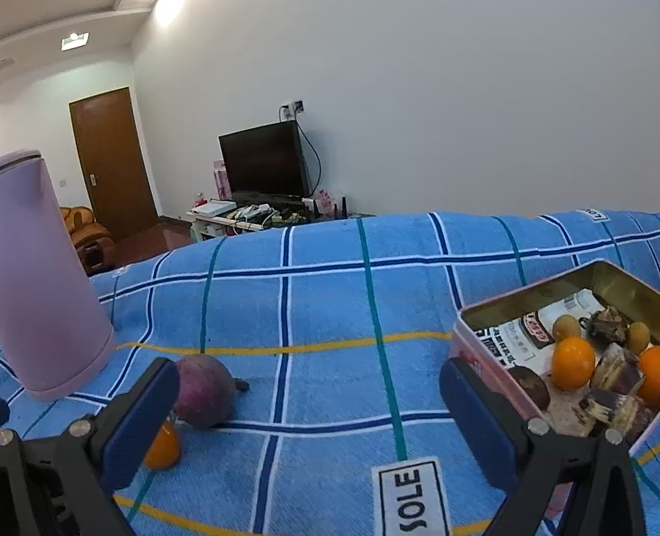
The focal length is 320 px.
<question>Say how far the spot seen at <481, 324> is from the surface at <403, 490>.</question>
<answer>~13.5 centimeters</answer>
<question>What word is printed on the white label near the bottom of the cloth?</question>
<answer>SOLE</answer>
<question>How far away from the viewer does the surface at <411, 335> sit?</question>
<answer>24.7 centimeters from the camera.</answer>
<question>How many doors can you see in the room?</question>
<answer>There is one door.</answer>
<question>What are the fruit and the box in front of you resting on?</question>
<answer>A blue cloth</answer>
<question>In this picture, how far from the camera is the purple fruit seen at <204, 391>?</question>
<answer>It's 17.4 centimeters away.</answer>
